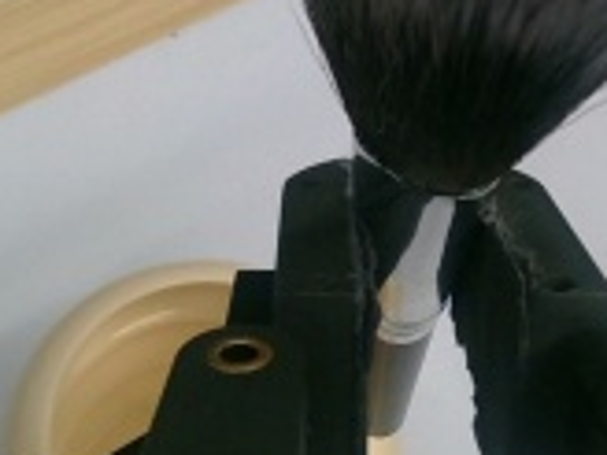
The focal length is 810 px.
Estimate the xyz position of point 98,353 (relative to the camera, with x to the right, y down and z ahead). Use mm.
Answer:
(-54, 33, 219)

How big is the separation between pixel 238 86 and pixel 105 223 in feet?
0.328

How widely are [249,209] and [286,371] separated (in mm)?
292

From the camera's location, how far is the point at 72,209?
1.131ft

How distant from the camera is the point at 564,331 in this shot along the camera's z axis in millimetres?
77

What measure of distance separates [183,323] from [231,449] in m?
0.178

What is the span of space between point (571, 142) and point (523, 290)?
36.0 cm

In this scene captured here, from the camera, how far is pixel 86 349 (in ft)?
0.703

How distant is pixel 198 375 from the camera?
0.228 ft

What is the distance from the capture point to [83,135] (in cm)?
36.5

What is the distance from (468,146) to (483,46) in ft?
0.034

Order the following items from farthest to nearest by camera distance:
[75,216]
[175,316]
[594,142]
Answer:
[594,142] → [75,216] → [175,316]

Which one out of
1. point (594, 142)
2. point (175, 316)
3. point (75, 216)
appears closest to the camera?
point (175, 316)

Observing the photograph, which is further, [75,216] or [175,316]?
[75,216]

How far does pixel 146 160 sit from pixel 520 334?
304 millimetres

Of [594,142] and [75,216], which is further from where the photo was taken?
[594,142]

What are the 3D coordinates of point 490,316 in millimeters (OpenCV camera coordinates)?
(20, 10, 87)

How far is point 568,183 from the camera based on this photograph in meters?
0.400

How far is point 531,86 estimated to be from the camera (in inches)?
2.60

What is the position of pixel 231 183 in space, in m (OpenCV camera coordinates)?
(-0.032, -0.021, 0.366)

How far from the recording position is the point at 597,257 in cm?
37.8

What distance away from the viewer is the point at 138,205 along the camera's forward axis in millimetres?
351
